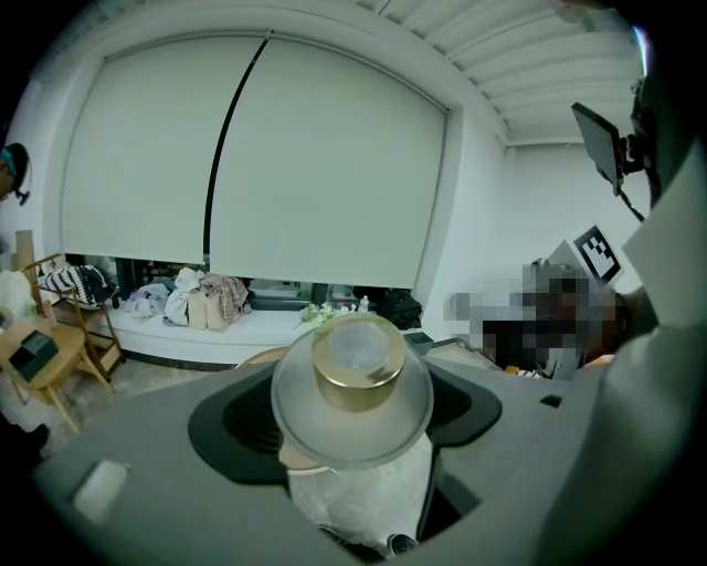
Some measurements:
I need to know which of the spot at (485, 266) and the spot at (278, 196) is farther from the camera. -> the spot at (485, 266)
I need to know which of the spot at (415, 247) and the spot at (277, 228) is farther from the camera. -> the spot at (415, 247)
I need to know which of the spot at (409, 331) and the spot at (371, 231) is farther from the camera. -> the spot at (409, 331)
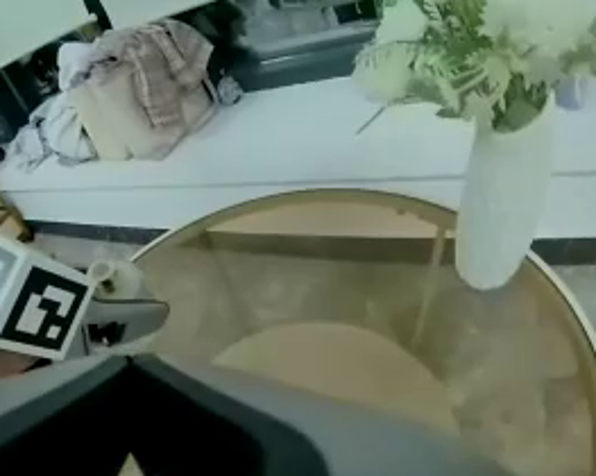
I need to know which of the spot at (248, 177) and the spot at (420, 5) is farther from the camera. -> the spot at (248, 177)
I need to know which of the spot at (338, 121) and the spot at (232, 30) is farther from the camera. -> the spot at (232, 30)
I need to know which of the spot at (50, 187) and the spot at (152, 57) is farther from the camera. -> the spot at (50, 187)
